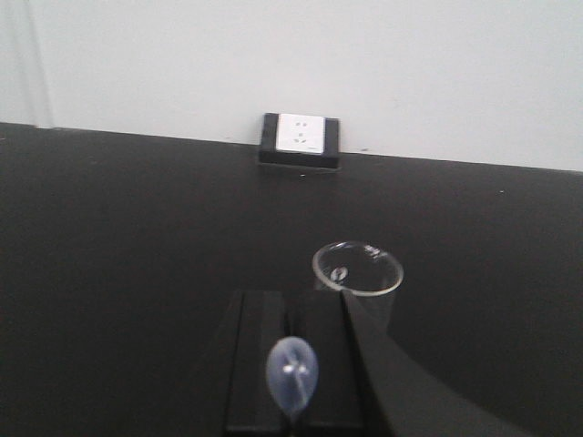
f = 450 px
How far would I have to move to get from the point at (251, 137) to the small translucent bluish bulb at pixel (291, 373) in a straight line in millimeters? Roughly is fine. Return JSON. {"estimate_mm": 808}
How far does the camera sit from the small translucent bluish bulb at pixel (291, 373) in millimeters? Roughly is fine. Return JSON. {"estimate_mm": 85}
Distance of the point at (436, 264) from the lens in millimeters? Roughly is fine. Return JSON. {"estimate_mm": 567}
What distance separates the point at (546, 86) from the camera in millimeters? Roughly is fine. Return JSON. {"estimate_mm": 802}
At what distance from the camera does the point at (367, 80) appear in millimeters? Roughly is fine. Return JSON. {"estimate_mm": 815}
